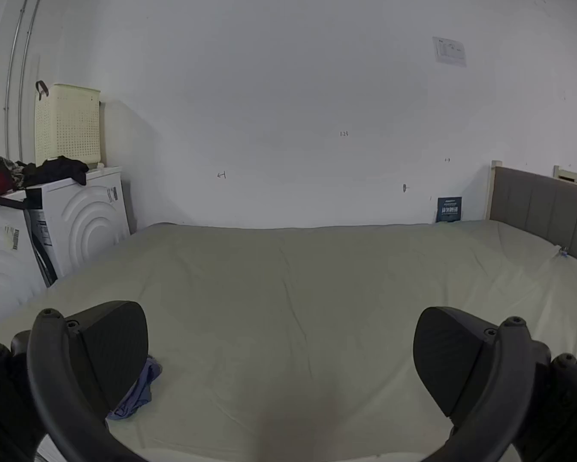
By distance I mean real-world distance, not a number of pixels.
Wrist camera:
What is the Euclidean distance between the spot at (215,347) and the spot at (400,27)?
1570 mm
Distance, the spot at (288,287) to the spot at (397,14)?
My estimate is 1440 mm.
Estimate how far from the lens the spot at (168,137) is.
1161 mm or so.
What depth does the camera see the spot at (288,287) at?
Approximately 703 mm.
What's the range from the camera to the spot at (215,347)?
Its depth is about 482 mm.
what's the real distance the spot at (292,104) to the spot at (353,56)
Best guess: 410 mm.
